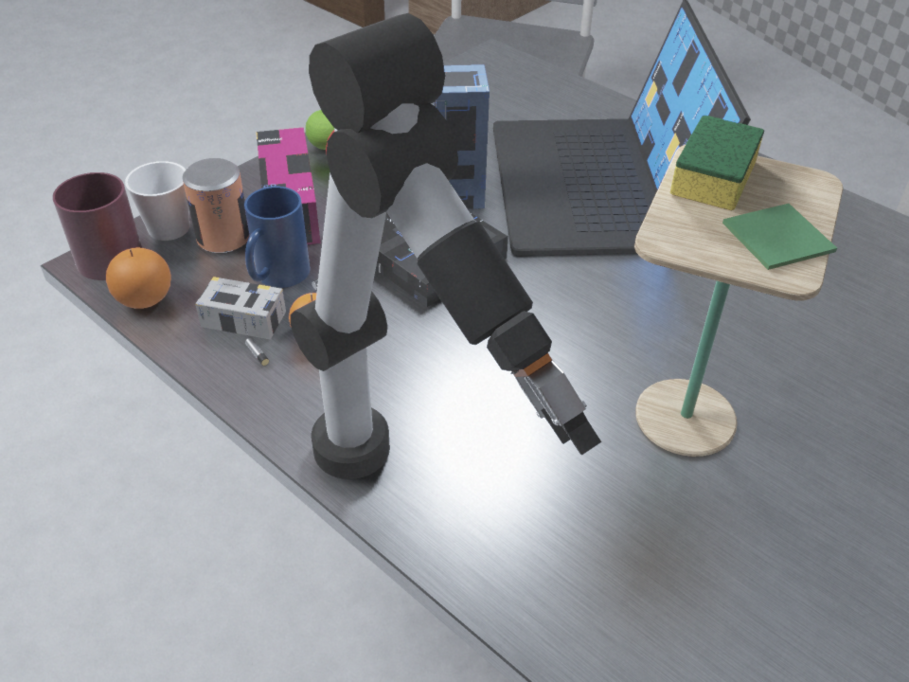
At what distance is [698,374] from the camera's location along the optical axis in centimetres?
99.9

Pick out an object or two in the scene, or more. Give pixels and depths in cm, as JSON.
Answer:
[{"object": "box", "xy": [468, 128], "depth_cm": 125.1}, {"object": "laptop", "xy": [610, 160], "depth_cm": 141.7}]

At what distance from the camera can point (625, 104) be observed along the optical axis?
156.3cm

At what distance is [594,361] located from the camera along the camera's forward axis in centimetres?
112.4

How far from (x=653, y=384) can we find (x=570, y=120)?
1.910 feet

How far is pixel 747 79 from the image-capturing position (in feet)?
11.102

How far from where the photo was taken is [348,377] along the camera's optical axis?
2.968 feet

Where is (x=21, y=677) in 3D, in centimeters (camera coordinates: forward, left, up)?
(172.0, 80.7, -62.7)

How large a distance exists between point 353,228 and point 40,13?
11.757 feet

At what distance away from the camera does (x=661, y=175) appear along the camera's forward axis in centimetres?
134.5

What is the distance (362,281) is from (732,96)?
2.066 feet

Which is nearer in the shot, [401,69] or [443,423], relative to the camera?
[401,69]

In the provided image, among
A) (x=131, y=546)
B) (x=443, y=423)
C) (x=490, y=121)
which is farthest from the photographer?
(x=131, y=546)

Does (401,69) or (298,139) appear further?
(298,139)

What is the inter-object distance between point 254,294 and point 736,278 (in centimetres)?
60.6

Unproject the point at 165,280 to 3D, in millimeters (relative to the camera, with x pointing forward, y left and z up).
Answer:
(1160, 363, 75)

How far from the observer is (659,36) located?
362.1 cm

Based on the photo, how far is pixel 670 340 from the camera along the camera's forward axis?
1.151 m
